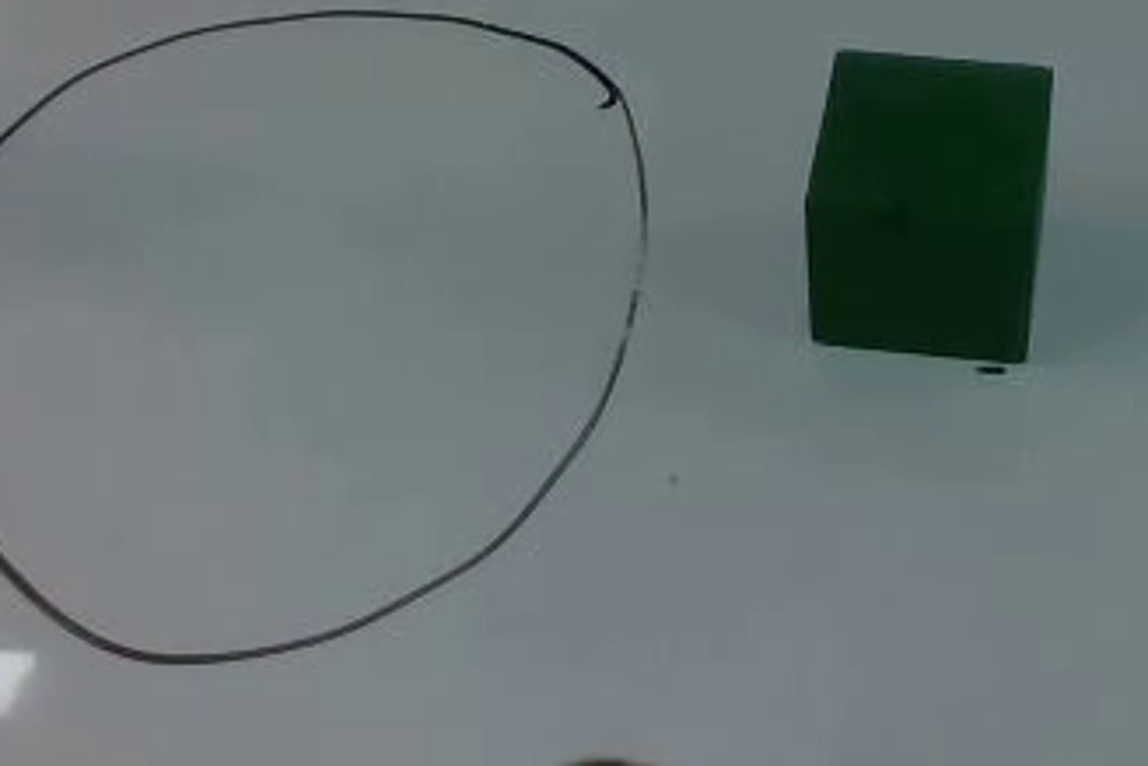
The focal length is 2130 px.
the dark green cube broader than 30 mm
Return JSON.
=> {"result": true}
